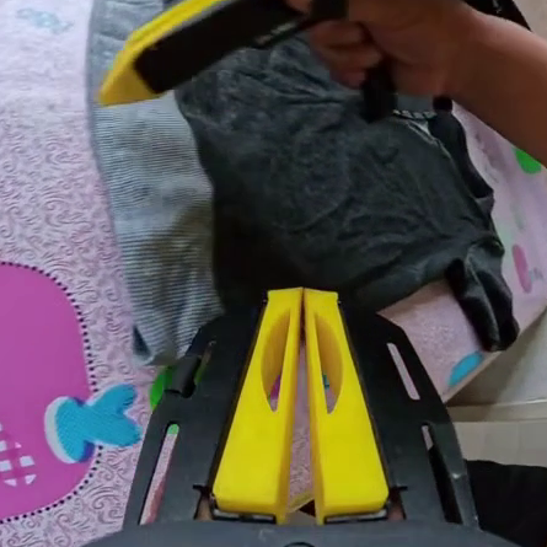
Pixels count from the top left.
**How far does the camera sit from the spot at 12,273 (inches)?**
6.5 inches

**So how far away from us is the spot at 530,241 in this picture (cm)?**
86.8 centimetres

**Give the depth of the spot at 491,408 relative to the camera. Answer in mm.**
1151 millimetres

